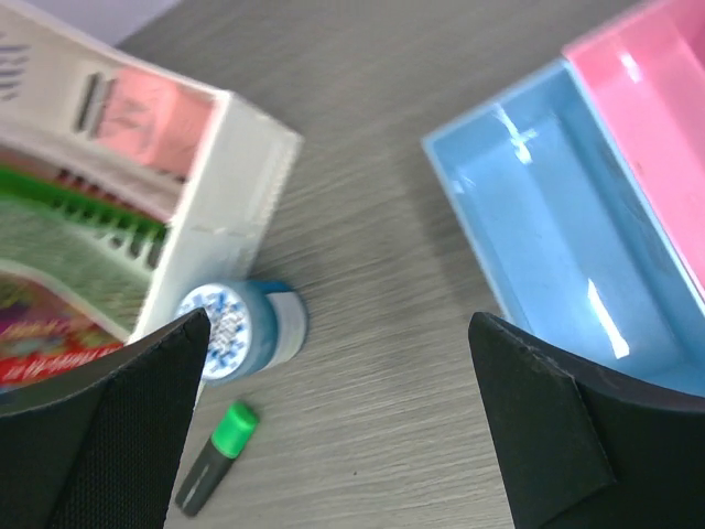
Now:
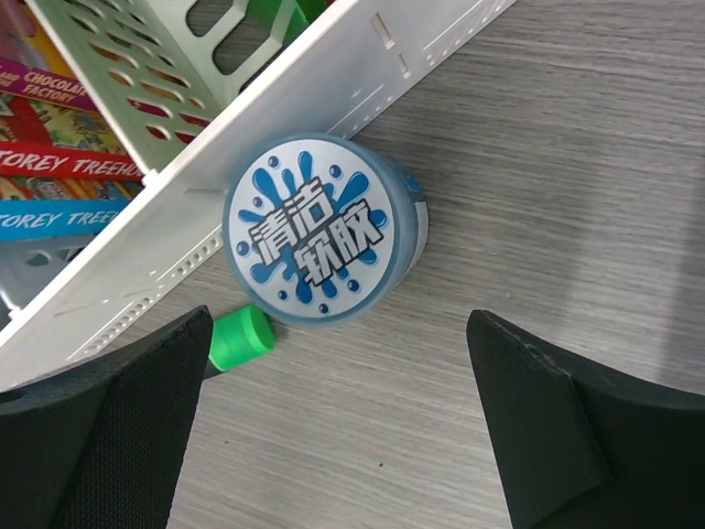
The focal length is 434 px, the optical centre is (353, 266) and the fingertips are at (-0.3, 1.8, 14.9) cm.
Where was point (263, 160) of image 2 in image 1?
[182, 308]
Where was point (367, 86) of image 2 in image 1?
[227, 253]
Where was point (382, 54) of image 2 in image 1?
[218, 237]
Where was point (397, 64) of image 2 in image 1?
[235, 236]
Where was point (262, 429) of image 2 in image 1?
[276, 490]
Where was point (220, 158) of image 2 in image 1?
[161, 317]
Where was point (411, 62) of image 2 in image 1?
[244, 230]
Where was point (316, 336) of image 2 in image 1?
[279, 404]
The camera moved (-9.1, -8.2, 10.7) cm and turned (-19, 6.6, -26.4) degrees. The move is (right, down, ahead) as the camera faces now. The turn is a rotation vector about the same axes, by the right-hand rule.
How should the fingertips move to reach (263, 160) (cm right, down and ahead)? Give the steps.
Match in image 1: (182, 308)
Lens distortion: small
Corrected for the turn = (182, 308) rotated by (19, -6.6, 26.4) degrees = (145, 62)
Disparity in x = 145 - 263 = -118 px
Pixels from centre = 145 - 353 = -208 px
Depth = (focal length * move right - pixels from centre * move ahead) / disparity = (434 * (-9.1) - (-208) * 10.7) / (-118) = (-3949.4 - (-2225.6)) / (-118) = -1723.8 / (-118) = 14.6 cm
Right of the camera = (x - centre x) * depth / focal length = (263 - 353) * 14.6 / 434 = -3.0 cm
Down from the camera = (y - centre y) * depth / focal length = (160 - 266) * 14.6 / 434 = -3.6 cm
Offset = (right, down, depth) - fingertips = (-3.0, -3.6, 14.6) - (-0.3, 1.8, 14.9) = (-2.7, -5.4, -0.3) cm
Between the fingers? no
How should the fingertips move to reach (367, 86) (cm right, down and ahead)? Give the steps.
Match in image 1: (227, 253)
Lens distortion: small
Corrected for the turn = (227, 253) rotated by (19, -6.6, 26.4) degrees = (215, 26)
Disparity in x = 215 - 367 = -152 px
Pixels from centre = 215 - 353 = -138 px
Depth = (focal length * move right - pixels from centre * move ahead) / disparity = (434 * (-9.1) - (-138) * 10.7) / (-152) = (-3949.4 - (-1476.6)) / (-152) = -2472.8 / (-152) = 16.3 cm
Right of the camera = (x - centre x) * depth / focal length = (367 - 353) * 16.3 / 434 = 0.5 cm
Down from the camera = (y - centre y) * depth / focal length = (86 - 266) * 16.3 / 434 = -6.8 cm
Offset = (right, down, depth) - fingertips = (0.5, -6.8, 16.3) - (-0.3, 1.8, 14.9) = (0.8, -8.6, 1.4) cm
Between the fingers? no
